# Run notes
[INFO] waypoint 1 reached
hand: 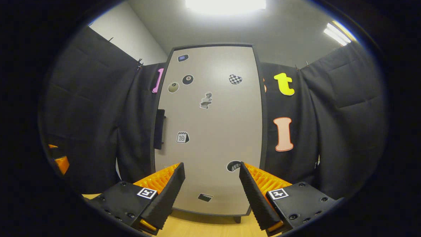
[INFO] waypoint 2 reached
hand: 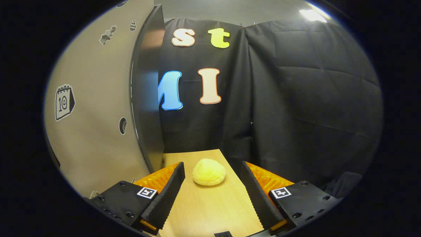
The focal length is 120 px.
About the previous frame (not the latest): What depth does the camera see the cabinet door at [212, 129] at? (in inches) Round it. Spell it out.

Thirteen inches

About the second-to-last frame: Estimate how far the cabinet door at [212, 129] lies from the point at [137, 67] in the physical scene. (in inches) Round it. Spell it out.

Fifty-seven inches

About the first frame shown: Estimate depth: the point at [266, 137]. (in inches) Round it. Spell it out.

Twelve inches

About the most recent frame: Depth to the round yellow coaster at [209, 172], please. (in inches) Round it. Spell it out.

Eighteen inches

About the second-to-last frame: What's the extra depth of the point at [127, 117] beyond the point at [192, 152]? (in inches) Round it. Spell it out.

Twenty-one inches

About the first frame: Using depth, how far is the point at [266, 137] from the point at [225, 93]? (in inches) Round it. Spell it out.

Eight inches

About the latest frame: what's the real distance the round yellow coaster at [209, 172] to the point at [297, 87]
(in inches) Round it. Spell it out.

Thirty inches

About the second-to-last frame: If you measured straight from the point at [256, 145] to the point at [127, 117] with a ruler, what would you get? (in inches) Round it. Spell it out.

Forty-two inches

